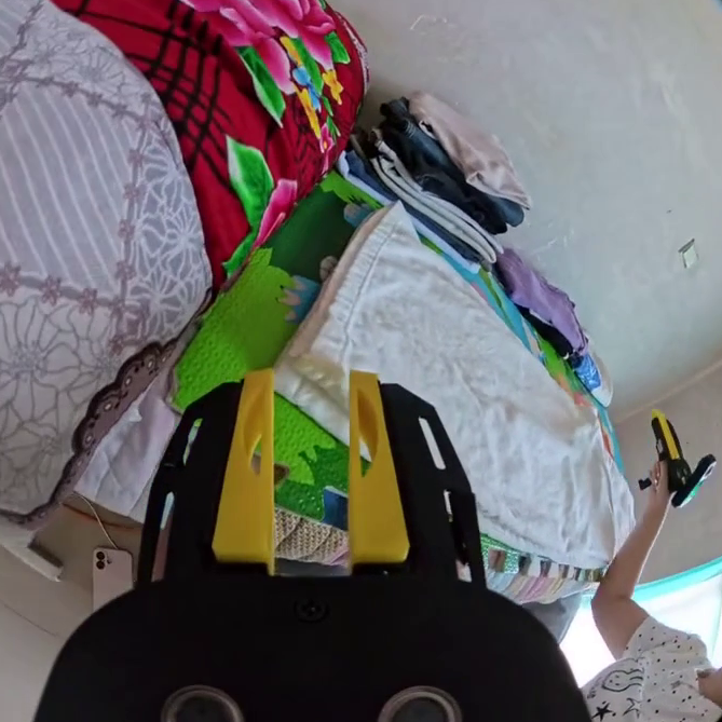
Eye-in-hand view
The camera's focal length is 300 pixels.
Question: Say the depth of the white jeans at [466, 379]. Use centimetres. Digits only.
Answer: 40.1

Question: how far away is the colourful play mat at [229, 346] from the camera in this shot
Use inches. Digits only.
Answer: 8.7

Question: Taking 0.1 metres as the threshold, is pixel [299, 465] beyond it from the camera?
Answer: yes

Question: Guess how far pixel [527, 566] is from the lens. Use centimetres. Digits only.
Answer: 35.4

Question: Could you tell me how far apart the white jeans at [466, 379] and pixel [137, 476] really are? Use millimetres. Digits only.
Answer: 383

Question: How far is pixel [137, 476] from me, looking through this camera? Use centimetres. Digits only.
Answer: 16.9

